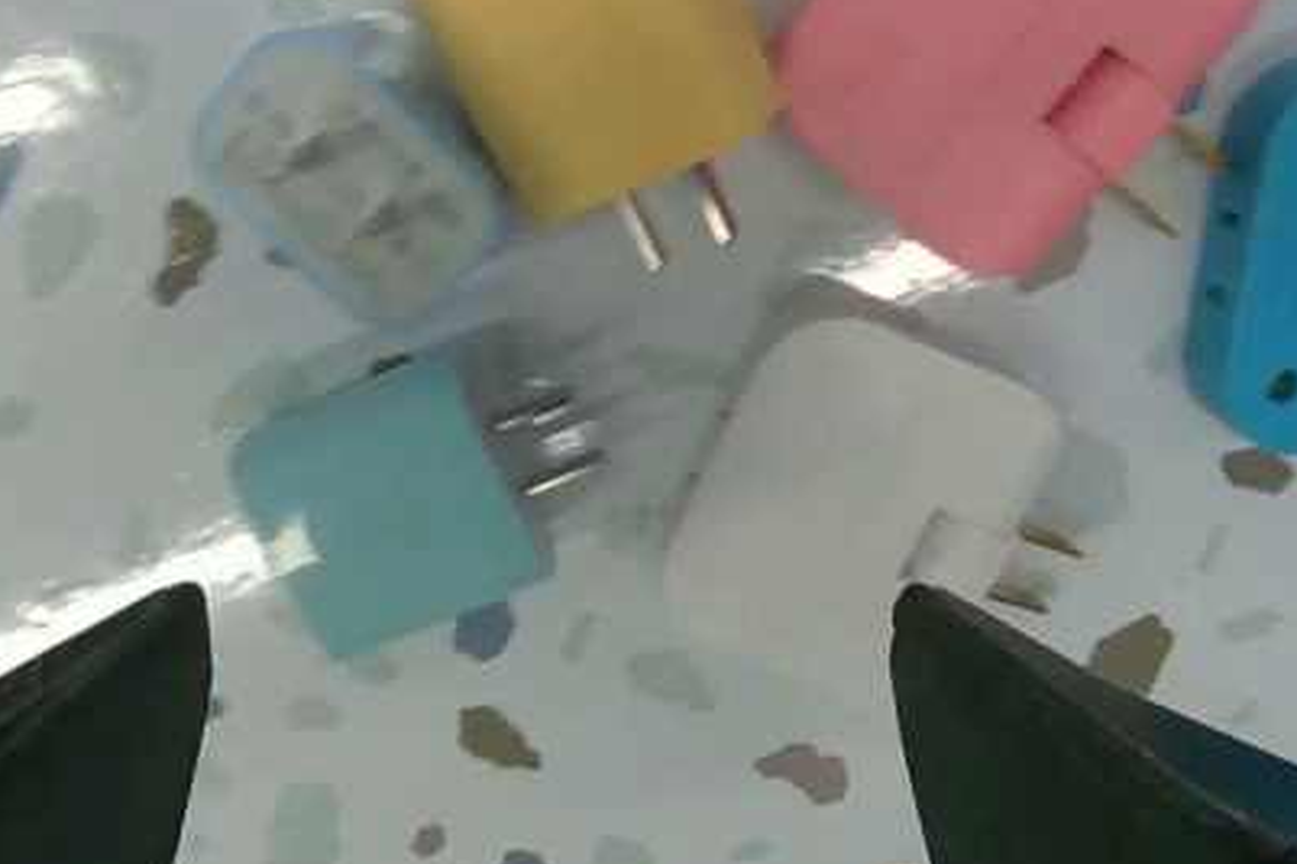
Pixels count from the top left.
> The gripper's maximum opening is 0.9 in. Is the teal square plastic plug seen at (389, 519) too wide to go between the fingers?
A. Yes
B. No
A
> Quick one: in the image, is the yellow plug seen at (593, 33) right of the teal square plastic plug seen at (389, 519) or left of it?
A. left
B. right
B
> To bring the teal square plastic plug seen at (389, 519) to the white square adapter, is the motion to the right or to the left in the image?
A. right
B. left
A
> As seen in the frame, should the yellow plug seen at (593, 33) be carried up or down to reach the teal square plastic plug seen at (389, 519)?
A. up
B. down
B
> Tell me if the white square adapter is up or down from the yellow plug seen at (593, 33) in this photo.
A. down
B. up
A
